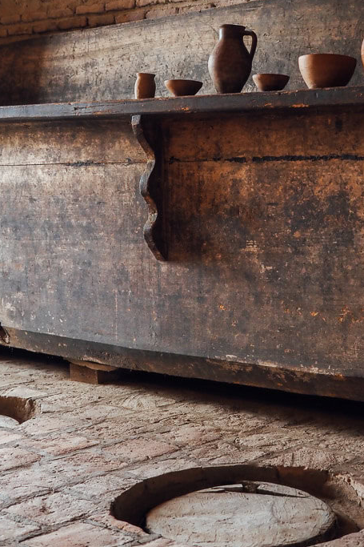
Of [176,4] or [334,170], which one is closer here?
[334,170]

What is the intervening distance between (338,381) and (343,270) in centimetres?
48

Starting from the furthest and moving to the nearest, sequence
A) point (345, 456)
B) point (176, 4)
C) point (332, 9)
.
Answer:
point (176, 4) > point (332, 9) > point (345, 456)

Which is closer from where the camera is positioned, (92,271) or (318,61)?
(318,61)

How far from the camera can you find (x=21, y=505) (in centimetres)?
275

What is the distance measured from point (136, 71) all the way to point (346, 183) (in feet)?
6.35

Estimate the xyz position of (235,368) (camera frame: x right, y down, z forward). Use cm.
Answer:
(25, 45, 376)

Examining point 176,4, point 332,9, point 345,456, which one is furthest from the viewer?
point 176,4

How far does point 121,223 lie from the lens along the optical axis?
4148 millimetres

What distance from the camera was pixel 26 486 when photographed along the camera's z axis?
2.93 m

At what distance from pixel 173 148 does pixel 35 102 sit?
1876 mm

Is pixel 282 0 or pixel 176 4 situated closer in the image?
pixel 282 0

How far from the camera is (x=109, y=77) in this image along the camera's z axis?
16.2 ft

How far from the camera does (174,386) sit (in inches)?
173

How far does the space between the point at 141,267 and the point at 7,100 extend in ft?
7.11

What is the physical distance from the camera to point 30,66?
5412mm

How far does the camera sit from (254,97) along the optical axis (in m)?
3.33

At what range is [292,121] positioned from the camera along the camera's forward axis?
349 cm

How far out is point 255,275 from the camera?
3659 mm

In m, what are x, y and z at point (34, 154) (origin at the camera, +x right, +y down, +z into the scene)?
(-0.85, -0.69, 4.53)

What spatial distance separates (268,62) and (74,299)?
1.67 meters

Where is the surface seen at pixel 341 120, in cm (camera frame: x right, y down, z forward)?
(68, -65, 334)

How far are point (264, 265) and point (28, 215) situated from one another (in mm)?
1618
